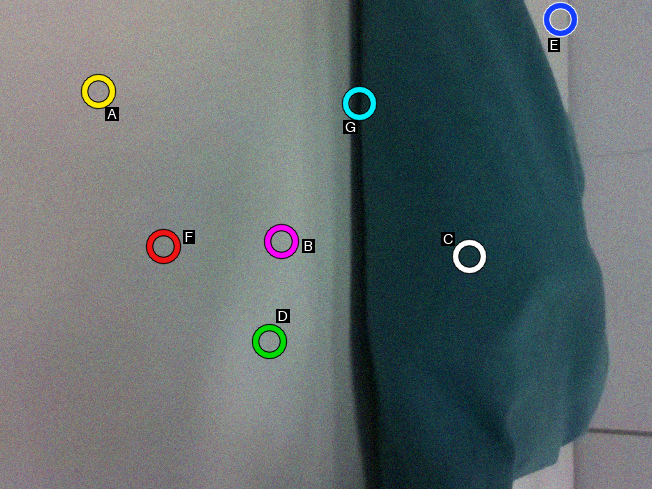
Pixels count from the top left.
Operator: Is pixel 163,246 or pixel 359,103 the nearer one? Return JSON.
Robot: {"value": "pixel 163,246"}
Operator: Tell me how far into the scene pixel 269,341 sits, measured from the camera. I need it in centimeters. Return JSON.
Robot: {"value_cm": 15.2}
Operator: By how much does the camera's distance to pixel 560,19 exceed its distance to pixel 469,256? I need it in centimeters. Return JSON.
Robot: {"value_cm": 69.1}
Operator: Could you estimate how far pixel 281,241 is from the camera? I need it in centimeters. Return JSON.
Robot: {"value_cm": 16.0}
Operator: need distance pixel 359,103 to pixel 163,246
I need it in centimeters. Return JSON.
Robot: {"value_cm": 11.2}
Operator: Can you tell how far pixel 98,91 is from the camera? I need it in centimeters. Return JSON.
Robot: {"value_cm": 10.8}
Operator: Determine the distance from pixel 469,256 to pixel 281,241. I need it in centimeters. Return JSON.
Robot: {"value_cm": 6.1}
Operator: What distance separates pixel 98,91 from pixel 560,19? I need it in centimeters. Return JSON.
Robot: {"value_cm": 90.6}
